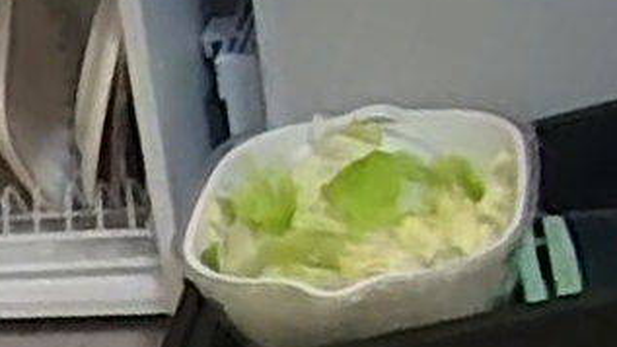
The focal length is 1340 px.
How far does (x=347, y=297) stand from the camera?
2.637 feet

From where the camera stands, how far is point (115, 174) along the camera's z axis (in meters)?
1.060

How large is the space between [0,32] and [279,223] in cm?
32.5

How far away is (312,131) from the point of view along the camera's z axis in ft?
3.161

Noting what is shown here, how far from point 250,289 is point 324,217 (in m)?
0.065

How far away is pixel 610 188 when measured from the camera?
1.047 metres

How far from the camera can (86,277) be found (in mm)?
1071

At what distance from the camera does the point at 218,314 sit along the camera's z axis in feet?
2.801

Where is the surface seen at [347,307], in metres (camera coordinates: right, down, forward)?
(0.024, 0.081, 0.813)

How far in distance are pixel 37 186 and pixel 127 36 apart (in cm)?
21.6

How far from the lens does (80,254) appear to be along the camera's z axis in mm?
1070

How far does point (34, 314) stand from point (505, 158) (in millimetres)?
414

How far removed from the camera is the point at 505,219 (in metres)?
0.852

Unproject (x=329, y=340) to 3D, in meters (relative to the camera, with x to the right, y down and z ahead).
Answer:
(0.013, 0.104, 0.839)

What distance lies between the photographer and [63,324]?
1078 millimetres

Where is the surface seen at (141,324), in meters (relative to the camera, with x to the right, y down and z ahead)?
(-0.135, 0.122, 1.076)

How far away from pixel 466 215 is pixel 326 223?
9.1cm
